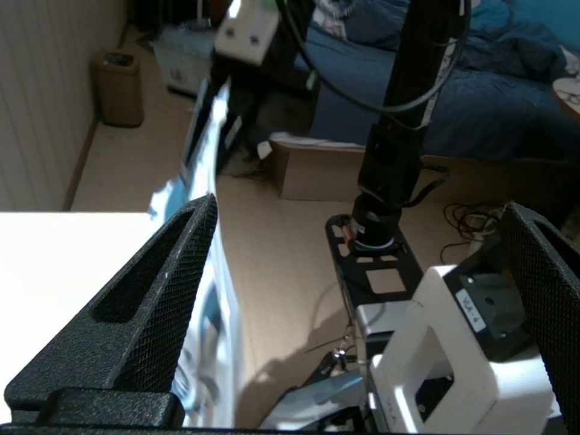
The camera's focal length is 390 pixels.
Comparing point (69, 222) with point (322, 41), the nearer to the camera is point (69, 222).
Point (295, 228) lies at roughly 1.59 m from the camera.
In the depth comparison of point (123, 203) and point (36, 159), the closer one is point (36, 159).
Comparing point (2, 273) with point (44, 175), the nearer to the camera is point (2, 273).
